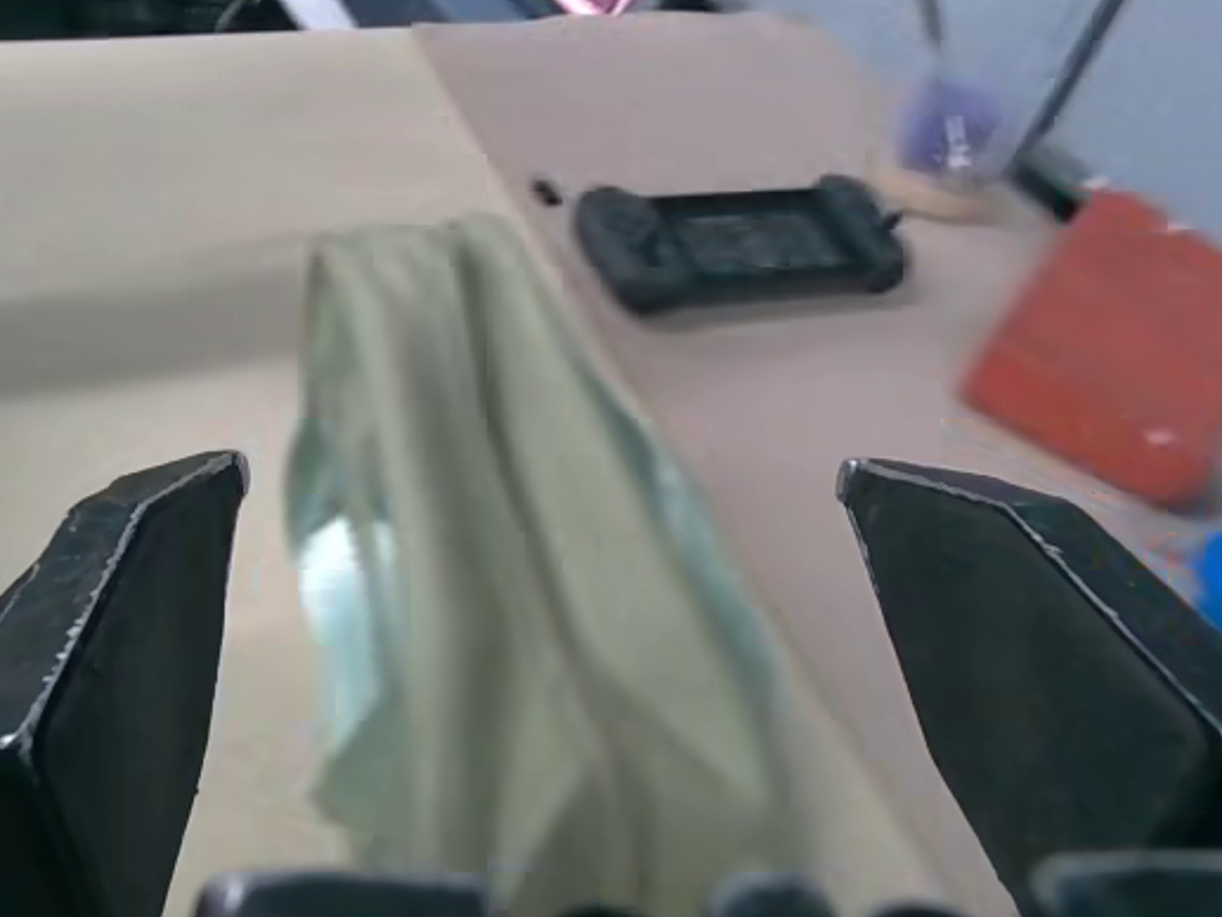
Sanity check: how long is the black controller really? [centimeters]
19.6 cm.
